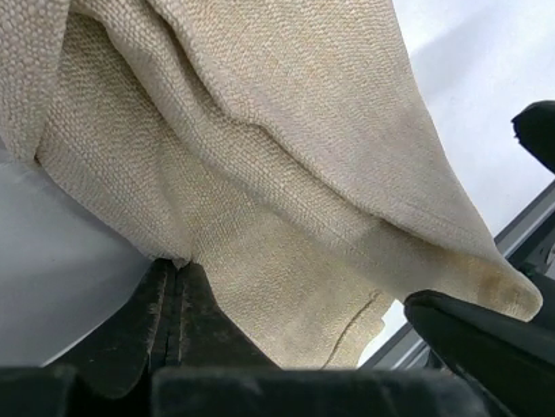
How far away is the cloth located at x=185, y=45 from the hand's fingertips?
About 2.7 inches.
